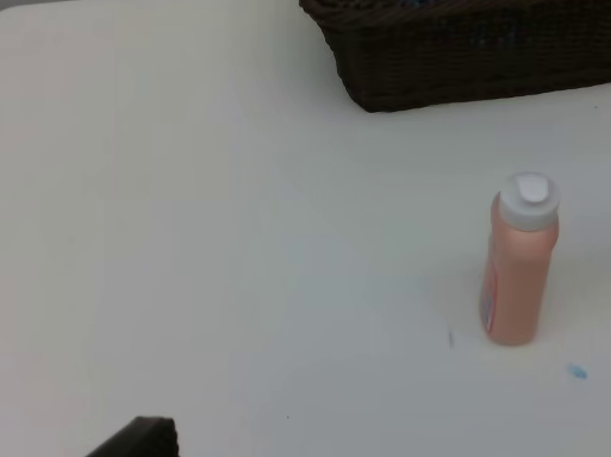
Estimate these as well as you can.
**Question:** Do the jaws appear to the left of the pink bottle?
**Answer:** yep

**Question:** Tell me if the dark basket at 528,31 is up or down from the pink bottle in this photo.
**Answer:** up

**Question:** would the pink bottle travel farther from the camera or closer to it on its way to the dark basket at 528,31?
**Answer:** farther

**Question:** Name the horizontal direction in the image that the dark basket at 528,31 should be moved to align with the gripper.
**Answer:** left

